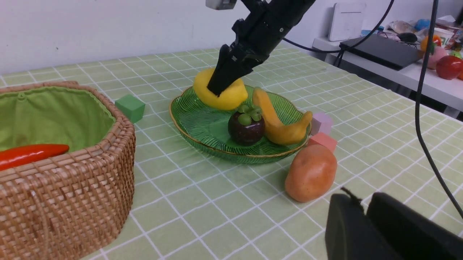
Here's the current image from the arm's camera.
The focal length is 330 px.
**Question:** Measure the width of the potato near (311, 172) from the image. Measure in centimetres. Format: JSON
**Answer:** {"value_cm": 6.0}

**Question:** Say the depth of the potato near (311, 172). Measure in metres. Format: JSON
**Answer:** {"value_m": 0.424}

